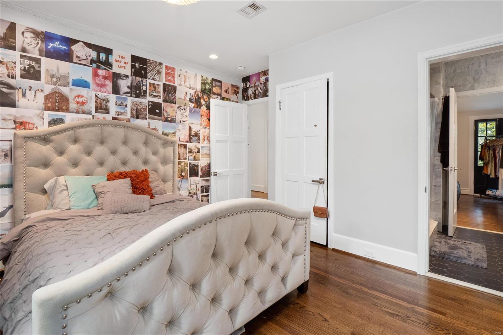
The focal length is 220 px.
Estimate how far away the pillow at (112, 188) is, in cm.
229.3
